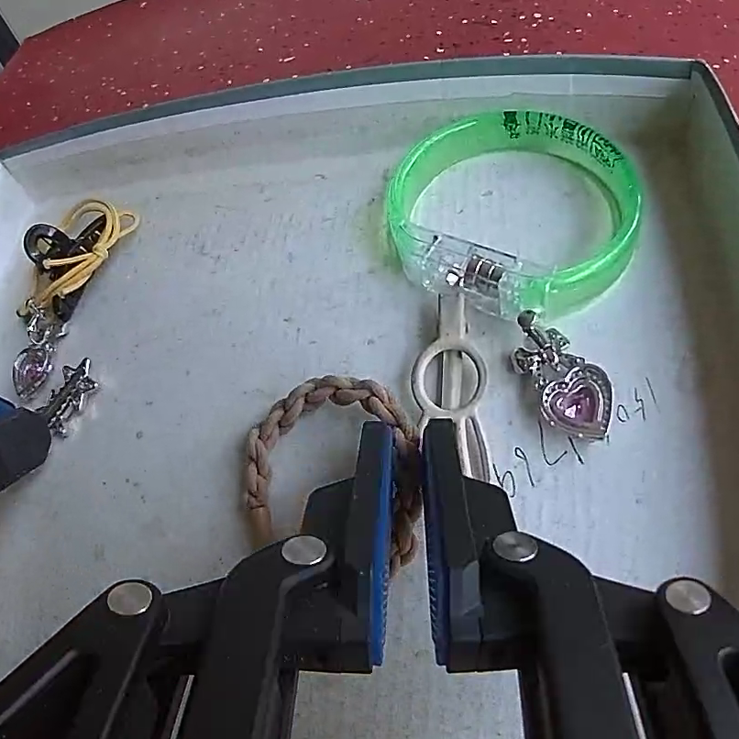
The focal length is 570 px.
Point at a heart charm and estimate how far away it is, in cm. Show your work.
Pixel: (577, 402)
Edge pixels: (569, 434), (585, 362)
Size in the image = √((585 - 569)² + (434 - 362)²) = 74 px
Real size ≈ 1.8 cm
Distance from the camera = focal length × real size / size in the image = 570 × 1.8 / 74 = 13.9 cm
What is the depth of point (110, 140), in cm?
19.6
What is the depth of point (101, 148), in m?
0.198
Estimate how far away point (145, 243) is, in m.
0.192
